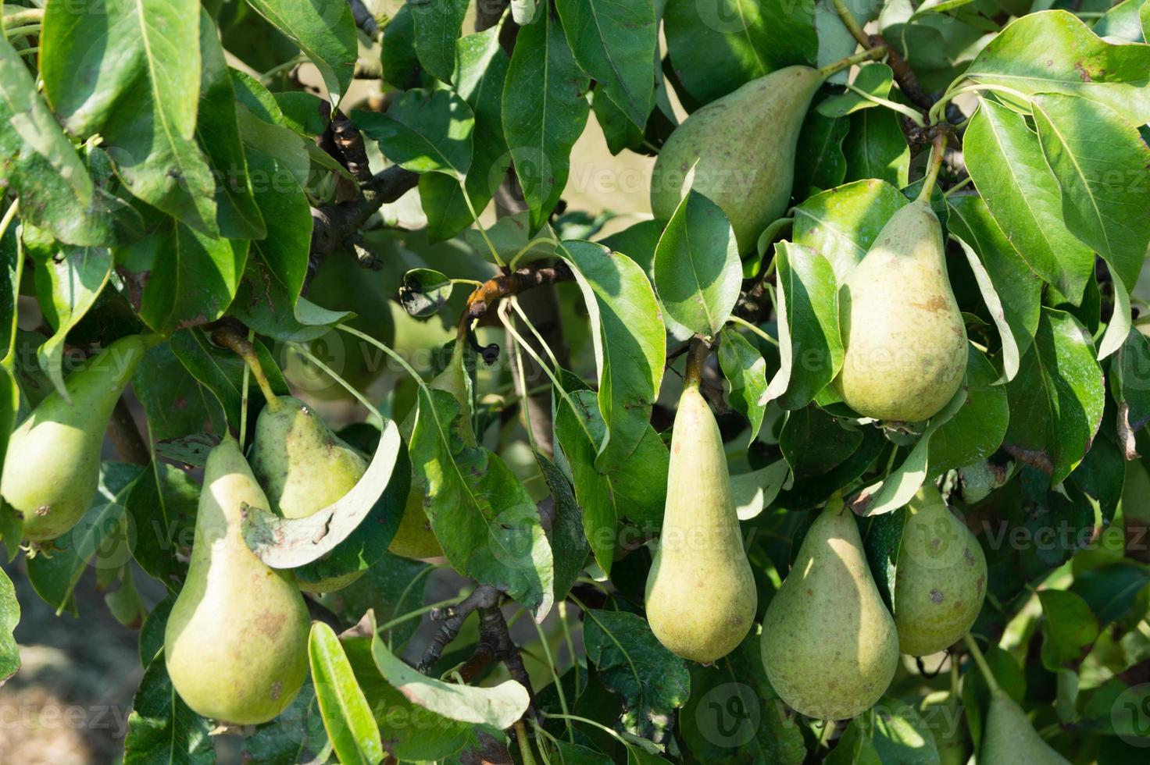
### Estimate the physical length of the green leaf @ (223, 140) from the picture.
around 8.4 cm

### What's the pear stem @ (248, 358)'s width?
around 0.6 cm

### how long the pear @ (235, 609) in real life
around 10.7 cm

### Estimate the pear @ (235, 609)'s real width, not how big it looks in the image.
around 5.2 cm

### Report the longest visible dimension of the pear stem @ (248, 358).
around 4.1 cm

